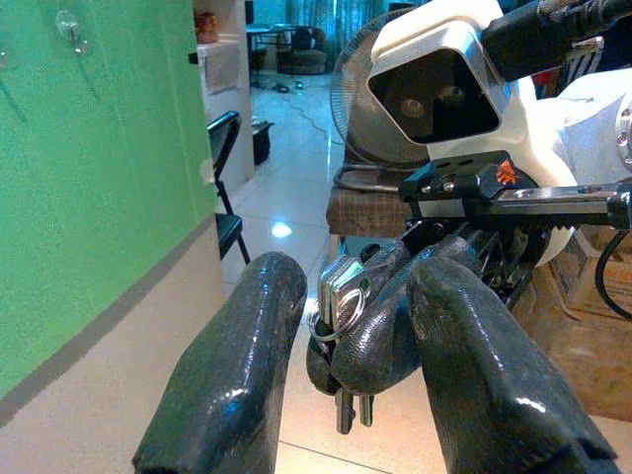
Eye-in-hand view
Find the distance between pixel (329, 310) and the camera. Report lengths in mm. About 110 mm from the camera.
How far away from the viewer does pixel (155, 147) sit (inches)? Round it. 22 in from the camera.
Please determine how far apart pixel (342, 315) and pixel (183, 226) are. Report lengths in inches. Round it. About 24 in apart.
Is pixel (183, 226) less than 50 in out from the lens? yes
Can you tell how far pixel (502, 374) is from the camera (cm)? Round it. It's about 6 cm away.
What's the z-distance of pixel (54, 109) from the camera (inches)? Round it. 16 in or so.
